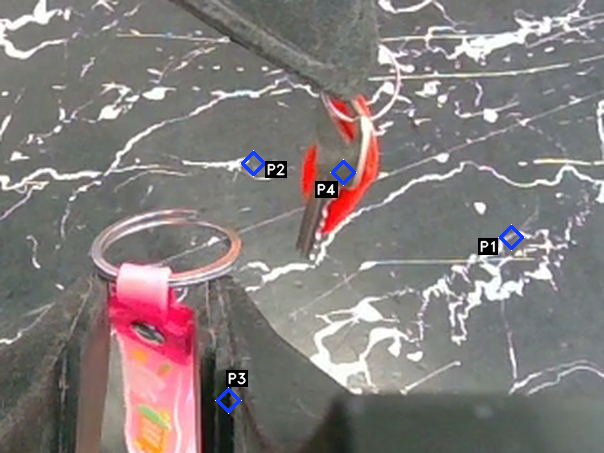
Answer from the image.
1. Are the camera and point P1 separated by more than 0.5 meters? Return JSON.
{"estimate": false}
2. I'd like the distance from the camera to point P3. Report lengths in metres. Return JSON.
{"estimate_m": 0.095}
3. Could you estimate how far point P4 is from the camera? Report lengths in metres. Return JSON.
{"estimate_m": 0.169}
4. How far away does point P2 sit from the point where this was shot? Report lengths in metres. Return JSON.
{"estimate_m": 0.312}
